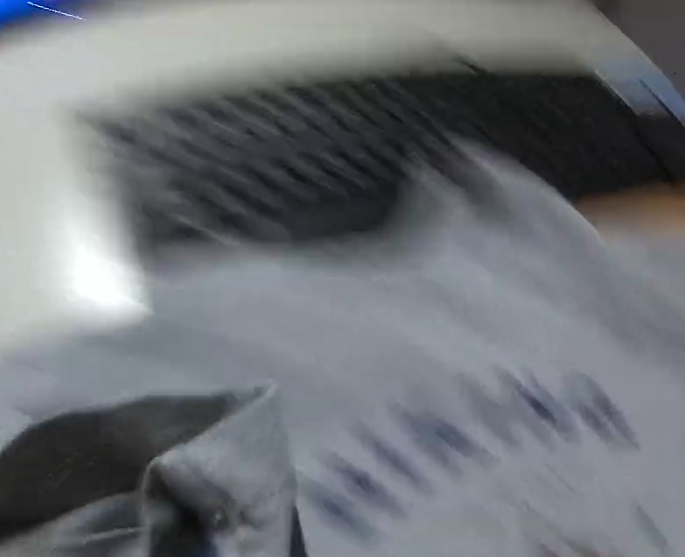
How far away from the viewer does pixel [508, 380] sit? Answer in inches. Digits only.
9.4

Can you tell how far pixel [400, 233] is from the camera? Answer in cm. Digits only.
29.9

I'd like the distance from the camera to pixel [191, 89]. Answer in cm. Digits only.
32.3

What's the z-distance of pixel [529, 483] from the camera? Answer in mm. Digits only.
201

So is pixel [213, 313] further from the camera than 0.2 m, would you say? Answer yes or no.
yes

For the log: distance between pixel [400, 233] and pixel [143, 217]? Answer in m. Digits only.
0.139

